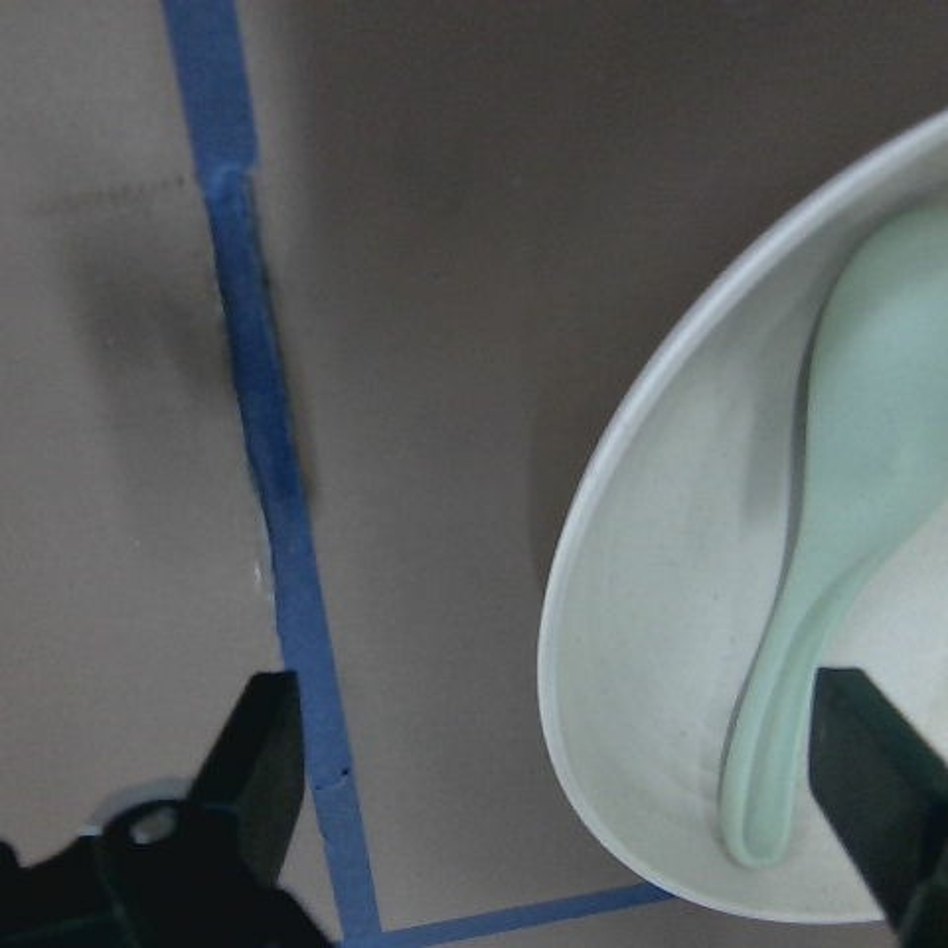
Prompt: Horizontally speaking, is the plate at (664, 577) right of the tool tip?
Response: Yes

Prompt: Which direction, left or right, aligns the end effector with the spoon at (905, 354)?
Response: Right

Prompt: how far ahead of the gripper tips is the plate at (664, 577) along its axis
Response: About 4.0 cm

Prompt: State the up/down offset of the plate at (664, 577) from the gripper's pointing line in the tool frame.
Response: Up 0.8 cm

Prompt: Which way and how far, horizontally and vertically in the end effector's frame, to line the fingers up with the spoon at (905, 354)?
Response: Right 6.0 cm, up 5.8 cm

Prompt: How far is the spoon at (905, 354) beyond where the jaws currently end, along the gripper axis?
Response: About 1.3 cm

